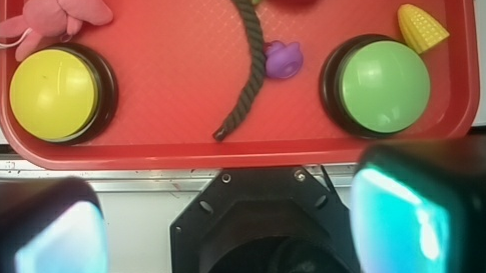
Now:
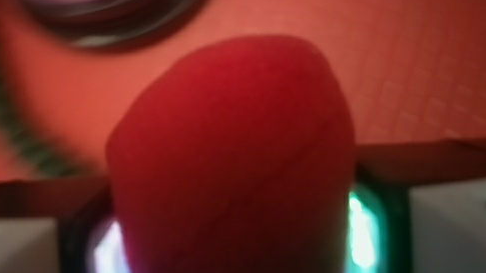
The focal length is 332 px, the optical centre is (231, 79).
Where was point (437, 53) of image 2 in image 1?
out of view
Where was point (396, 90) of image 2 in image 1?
out of view
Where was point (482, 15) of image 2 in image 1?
out of view
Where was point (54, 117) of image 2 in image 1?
out of view
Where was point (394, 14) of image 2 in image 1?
out of view
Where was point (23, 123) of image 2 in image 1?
out of view
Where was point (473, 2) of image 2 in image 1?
out of view
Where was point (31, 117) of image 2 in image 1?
out of view
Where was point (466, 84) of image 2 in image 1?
out of view
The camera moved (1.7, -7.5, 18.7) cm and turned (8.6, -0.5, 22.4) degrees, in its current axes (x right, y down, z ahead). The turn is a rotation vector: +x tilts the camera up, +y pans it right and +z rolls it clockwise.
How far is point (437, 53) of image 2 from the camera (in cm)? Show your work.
In image 1: out of view, so can't triangulate
Estimated depth ≈ 11.7 cm
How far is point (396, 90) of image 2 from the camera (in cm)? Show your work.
In image 1: out of view, so can't triangulate
Estimated depth ≈ 11.5 cm
